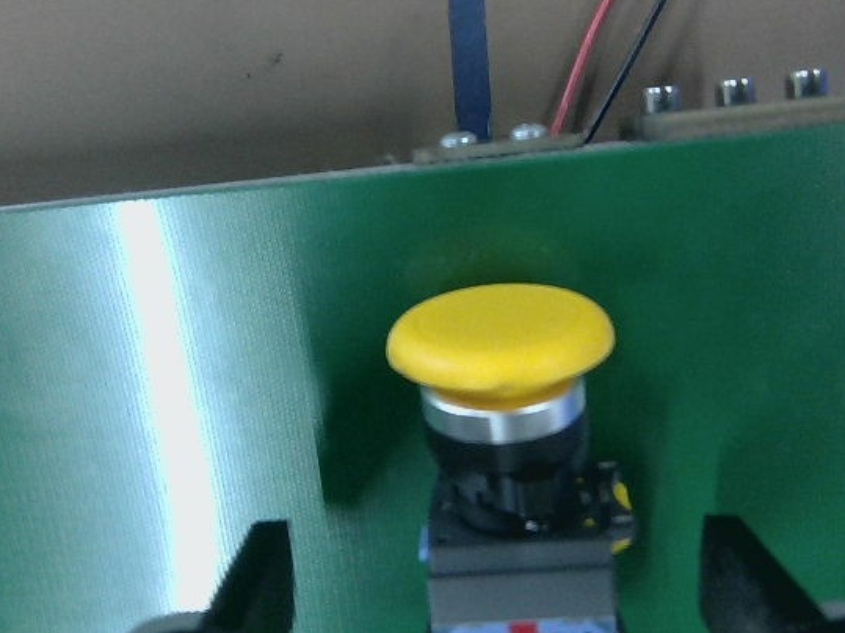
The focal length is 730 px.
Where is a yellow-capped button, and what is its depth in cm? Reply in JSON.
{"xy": [504, 347], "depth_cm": 12.1}
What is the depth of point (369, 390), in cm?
15.3
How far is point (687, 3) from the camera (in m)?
0.200
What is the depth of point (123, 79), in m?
0.211
